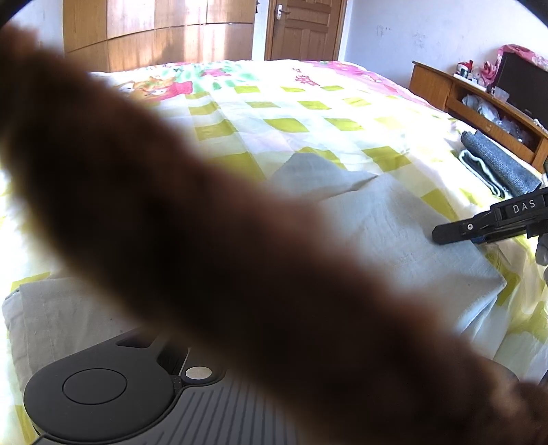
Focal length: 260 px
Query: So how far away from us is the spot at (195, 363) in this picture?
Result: 6.5 cm.
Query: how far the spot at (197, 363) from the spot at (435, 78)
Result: 179.3 cm.
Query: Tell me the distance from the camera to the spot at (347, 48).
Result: 244.6 cm.
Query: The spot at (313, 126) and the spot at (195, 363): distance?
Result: 39.0 cm.
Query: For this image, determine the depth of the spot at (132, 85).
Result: 57.1 cm.
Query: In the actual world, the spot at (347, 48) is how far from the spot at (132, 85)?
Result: 297.0 cm.
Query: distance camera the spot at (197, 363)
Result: 6.5 cm.
